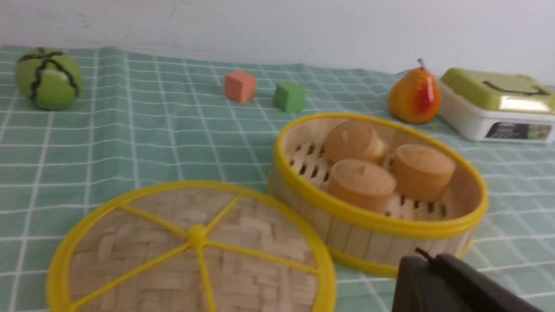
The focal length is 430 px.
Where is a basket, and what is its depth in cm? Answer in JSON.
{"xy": [369, 239], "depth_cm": 37.5}
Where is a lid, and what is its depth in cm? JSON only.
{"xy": [500, 92], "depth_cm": 66.6}
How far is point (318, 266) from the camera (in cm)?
35.2
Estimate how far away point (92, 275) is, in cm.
31.2
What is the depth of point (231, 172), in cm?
49.6
